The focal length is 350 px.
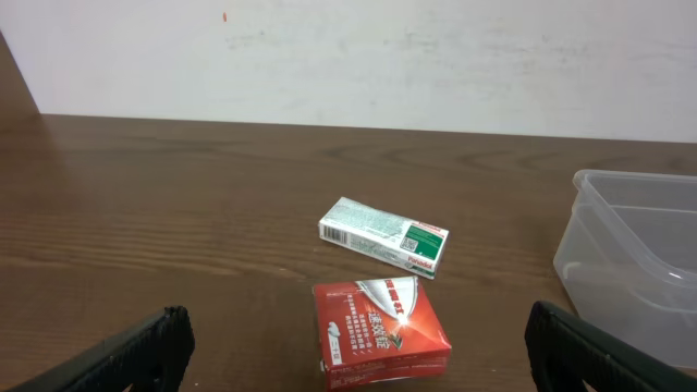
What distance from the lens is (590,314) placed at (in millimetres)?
283

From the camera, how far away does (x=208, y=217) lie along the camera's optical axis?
394mm

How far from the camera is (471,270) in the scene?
33.9cm

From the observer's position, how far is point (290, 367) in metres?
0.25

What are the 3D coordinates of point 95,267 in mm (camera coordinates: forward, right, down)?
(324, -237, 66)

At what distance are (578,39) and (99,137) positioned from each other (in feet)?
2.44

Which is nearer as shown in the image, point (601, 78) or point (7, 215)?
point (7, 215)

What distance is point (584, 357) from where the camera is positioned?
0.07 m

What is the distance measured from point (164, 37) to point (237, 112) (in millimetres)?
150

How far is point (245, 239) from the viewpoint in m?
0.37

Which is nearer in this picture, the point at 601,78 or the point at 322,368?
the point at 322,368

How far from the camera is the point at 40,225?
37.1 centimetres

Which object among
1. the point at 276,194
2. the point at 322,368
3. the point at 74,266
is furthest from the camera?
the point at 276,194

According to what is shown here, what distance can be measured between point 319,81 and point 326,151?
0.397ft

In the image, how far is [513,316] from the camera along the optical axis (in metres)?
0.30

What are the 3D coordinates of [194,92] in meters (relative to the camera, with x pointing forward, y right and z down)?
(0.581, -0.258, -0.172)

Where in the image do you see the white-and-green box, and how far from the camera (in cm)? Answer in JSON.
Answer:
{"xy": [383, 235], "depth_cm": 33.4}

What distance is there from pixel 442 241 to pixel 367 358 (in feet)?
0.48

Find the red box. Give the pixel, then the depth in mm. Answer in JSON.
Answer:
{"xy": [379, 331], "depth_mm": 239}
